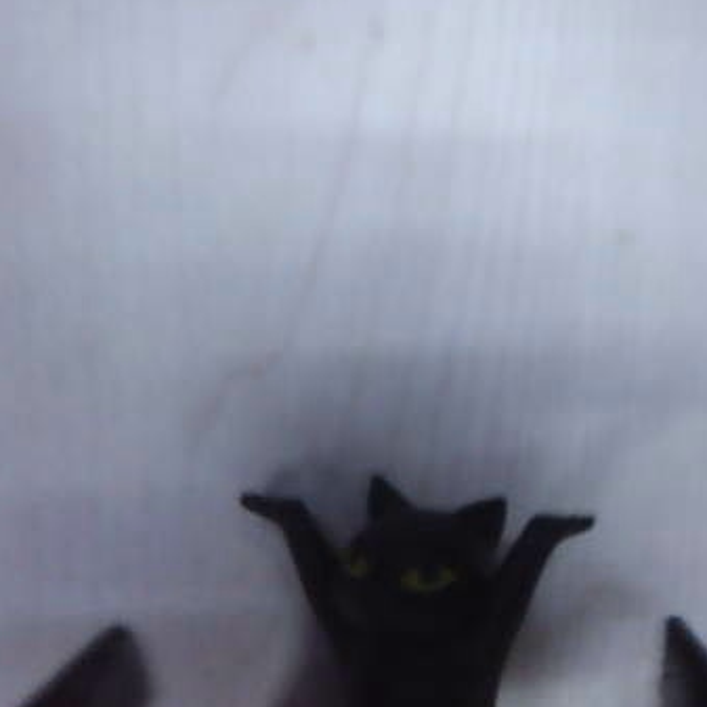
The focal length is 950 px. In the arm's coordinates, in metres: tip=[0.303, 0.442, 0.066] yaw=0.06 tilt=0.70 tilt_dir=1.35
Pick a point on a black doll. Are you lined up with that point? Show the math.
Black doll: pixel (412, 601)
Where the gripper would land if lowered straight down: (395, 605)
Offset right in the image ≈ 0.002 m
Offset up in the image ≈ 0.001 m
Image right, in the arm's axes = (cos(yaw), sin(yaw)) = (cos(0.06), sin(0.06)) = (0.998, 0.060)
Image up, in the arm's axes = (-sin(yaw), cos(yaw)) = (-0.060, 0.998)
Move = offset right × image right + offset up × image up = 0.002 × (0.998, 0.060) + 0.001 × (-0.060, 0.998) = (0.002, 0.001) m
Target = tip + move = (0.303, 0.442) + (0.002, 0.001) = (0.305, 0.443) m
Length of the move = √(0.002² + 0.001²) = 0.002 m
Lined up (within 0.02 m)? 0.002 < 0.02, so yes
